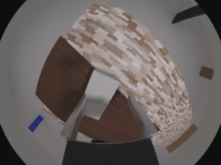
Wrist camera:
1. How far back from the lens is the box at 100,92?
around 162 mm
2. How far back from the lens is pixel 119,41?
around 170 mm
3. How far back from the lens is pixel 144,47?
around 174 mm
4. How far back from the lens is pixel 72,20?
around 762 mm
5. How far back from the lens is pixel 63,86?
around 204 mm
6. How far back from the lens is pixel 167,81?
around 208 mm
